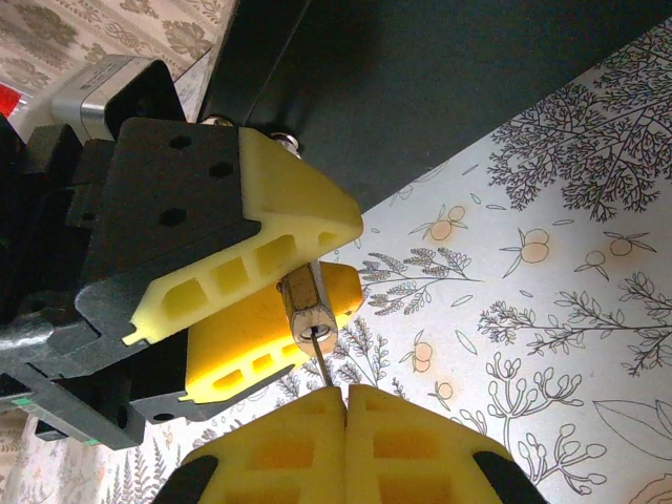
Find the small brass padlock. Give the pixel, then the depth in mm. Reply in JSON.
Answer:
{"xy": [310, 307], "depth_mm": 101}

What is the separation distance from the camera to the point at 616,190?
0.511ft

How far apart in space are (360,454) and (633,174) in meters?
0.15

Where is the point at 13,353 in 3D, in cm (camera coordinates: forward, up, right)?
(7.8, -2.0, -6.3)

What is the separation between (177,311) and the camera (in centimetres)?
9.4

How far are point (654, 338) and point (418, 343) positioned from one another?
9.1cm

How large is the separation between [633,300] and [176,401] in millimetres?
154

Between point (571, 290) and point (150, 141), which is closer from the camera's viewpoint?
point (150, 141)

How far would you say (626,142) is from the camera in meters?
0.16

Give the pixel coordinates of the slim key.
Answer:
(322, 368)

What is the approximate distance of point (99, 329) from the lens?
84 millimetres

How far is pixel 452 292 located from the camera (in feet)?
0.62

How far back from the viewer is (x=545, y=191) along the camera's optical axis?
0.17 meters

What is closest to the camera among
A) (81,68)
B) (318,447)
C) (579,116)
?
(318,447)

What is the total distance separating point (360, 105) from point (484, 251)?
0.286ft

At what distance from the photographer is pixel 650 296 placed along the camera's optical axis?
138mm

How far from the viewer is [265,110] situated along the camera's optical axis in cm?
13.9

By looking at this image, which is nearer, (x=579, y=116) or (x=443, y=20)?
(x=443, y=20)

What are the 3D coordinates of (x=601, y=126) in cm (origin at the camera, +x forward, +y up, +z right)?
(16.7, 5.2, 10.8)
